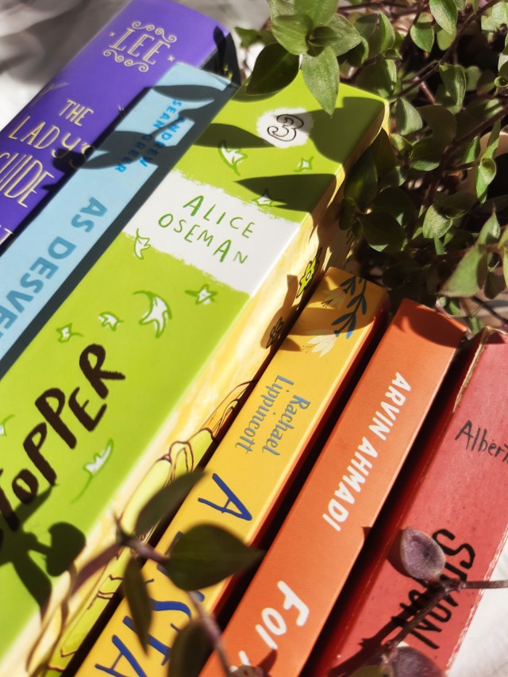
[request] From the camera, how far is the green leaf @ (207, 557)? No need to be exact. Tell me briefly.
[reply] The distance from the camera to the green leaf @ (207, 557) is 9 inches.
